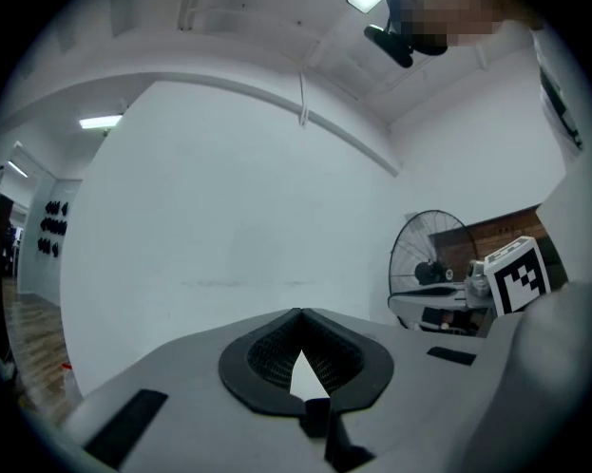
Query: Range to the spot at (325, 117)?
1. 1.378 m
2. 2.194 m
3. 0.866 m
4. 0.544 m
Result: 3
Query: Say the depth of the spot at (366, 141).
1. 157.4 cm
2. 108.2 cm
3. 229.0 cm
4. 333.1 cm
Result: 2
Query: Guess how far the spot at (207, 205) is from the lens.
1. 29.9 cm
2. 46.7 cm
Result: 2
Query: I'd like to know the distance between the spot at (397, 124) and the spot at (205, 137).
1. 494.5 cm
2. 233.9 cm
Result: 2
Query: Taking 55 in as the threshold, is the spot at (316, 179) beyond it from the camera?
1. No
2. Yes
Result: 1
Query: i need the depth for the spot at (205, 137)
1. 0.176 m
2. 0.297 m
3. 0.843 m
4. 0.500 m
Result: 4
